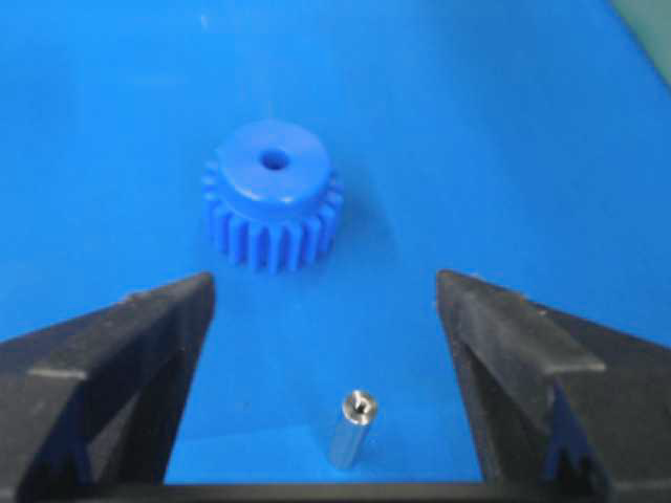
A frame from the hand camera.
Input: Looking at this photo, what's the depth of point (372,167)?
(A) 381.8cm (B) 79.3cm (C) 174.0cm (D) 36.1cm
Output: (D)
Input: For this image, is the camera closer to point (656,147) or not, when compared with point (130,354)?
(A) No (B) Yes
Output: (A)
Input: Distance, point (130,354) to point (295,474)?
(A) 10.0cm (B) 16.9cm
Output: (B)
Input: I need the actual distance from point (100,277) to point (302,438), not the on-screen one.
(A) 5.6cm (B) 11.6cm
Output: (B)
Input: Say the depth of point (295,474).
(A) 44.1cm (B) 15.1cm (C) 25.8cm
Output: (C)
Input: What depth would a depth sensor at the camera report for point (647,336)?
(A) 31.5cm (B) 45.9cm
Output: (A)
